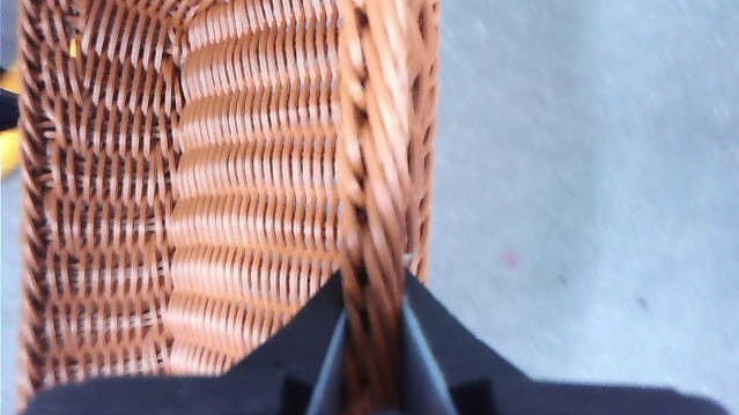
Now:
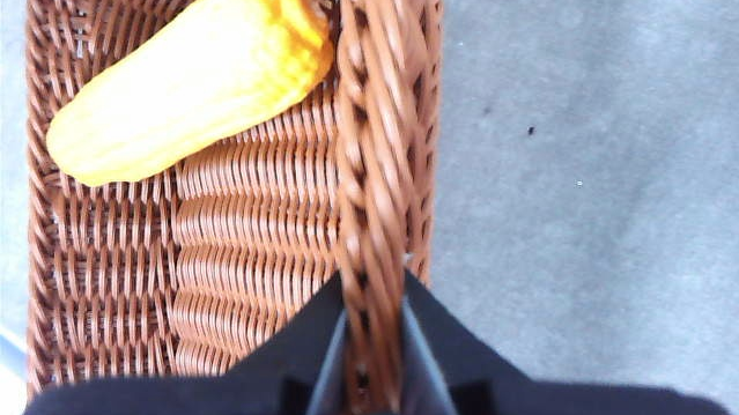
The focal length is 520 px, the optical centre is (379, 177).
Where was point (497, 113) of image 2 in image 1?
hidden
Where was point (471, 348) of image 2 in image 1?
on the gripper
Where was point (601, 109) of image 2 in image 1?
hidden
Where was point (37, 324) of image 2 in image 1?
moved
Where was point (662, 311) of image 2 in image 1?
hidden
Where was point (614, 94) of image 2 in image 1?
hidden
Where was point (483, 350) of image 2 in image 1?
on the gripper
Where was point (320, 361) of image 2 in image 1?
on the gripper
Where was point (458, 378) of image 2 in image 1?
on the gripper
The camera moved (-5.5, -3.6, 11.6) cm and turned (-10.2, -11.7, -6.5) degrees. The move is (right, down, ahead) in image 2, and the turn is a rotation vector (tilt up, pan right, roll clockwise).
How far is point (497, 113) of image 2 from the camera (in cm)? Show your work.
Same point in image 1: hidden, so can't triangulate
Estimated depth ≈ 27.1 cm
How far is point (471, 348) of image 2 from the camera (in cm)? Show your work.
Same point in image 1: it moves with the camera, so can't triangulate
Estimated depth ≈ 9.1 cm
